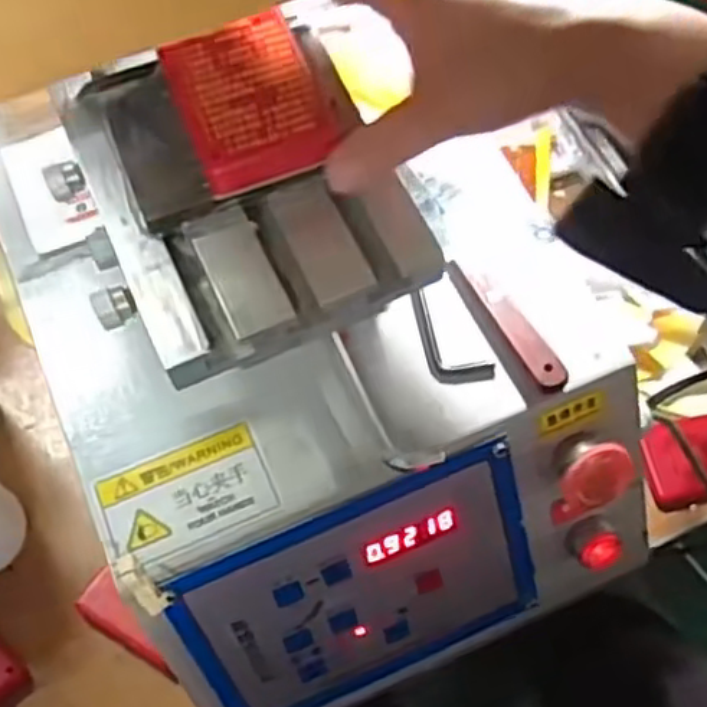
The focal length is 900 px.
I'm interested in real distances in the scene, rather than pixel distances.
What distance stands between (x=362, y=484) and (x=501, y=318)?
0.11 m

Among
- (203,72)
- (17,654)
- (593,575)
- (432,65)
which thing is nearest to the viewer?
(432,65)

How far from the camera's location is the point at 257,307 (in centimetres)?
35.8

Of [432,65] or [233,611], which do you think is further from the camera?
[233,611]

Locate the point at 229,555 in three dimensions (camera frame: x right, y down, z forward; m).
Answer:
(-0.059, 0.097, 0.427)

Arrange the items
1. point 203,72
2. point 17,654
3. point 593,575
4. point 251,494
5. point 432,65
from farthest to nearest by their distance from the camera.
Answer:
1. point 17,654
2. point 593,575
3. point 251,494
4. point 203,72
5. point 432,65

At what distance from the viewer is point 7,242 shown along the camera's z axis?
1.694ft

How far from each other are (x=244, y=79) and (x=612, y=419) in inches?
9.62

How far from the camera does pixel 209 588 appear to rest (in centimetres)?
43.1

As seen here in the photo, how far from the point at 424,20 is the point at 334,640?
0.31 m

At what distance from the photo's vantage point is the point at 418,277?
1.203 feet

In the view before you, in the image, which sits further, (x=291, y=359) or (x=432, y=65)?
(x=291, y=359)

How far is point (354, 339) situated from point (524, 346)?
0.09m

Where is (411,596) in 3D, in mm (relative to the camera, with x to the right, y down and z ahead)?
(32, 133, 478)

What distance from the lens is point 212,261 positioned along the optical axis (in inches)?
14.66

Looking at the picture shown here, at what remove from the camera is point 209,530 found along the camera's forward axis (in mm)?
425

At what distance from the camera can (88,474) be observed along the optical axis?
1.460 ft

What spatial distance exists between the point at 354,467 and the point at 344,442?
0.52 inches

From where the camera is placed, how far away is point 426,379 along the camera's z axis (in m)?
0.45

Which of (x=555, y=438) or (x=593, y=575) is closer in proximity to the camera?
(x=555, y=438)

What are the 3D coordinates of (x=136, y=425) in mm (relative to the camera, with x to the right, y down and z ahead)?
(-109, 37, 456)

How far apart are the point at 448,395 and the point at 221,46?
18.9 cm

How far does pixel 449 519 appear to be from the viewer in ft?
1.50
